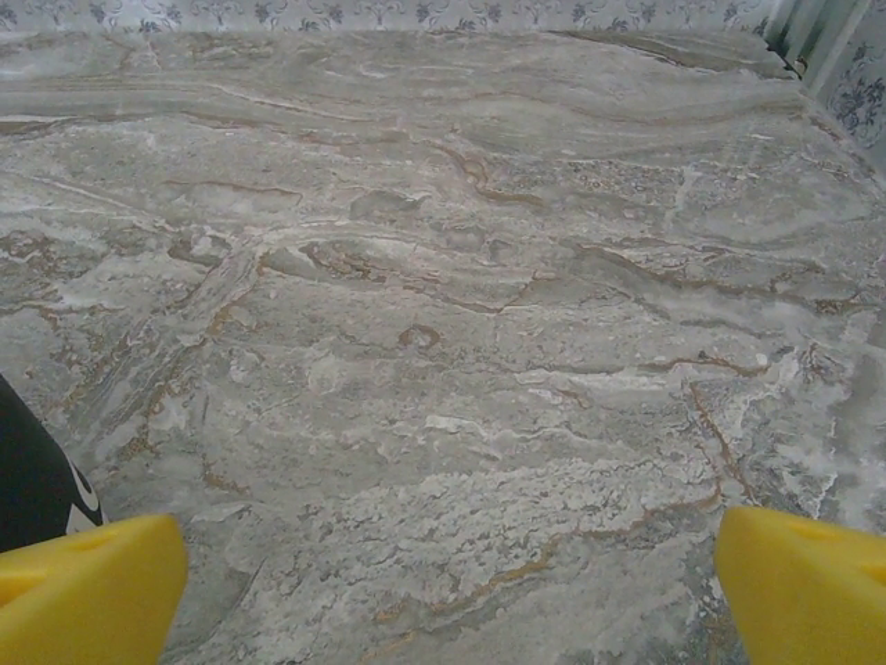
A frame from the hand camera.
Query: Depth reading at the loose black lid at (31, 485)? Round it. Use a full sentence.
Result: From the lens, the loose black lid at (31, 485) is about 11 centimetres away.
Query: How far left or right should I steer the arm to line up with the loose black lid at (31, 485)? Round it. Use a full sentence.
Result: Relative to the jaws, the side-to-side position of the loose black lid at (31, 485) is 8 centimetres to the left.
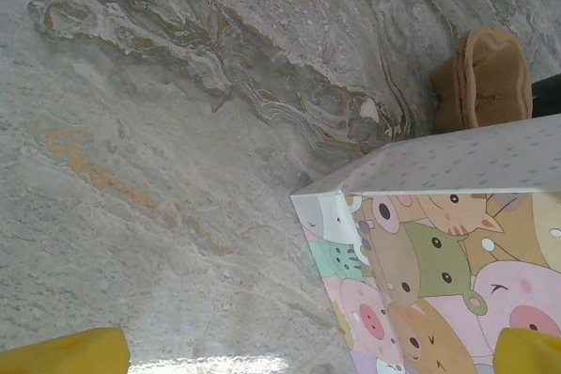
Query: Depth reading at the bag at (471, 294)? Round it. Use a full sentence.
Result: From the lens, the bag at (471, 294) is about 17 centimetres away.
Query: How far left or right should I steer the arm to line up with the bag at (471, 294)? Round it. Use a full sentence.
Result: Relative to the jaws, the side-to-side position of the bag at (471, 294) is 7 centimetres to the right.
